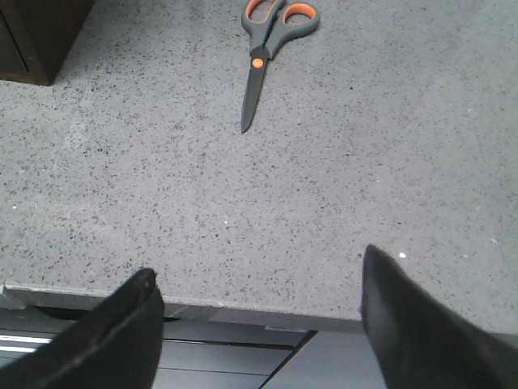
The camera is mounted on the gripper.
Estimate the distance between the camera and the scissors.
The scissors sit about 407 millimetres away.
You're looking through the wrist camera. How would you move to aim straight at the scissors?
Slide 9 millimetres to the right and 73 millimetres up.
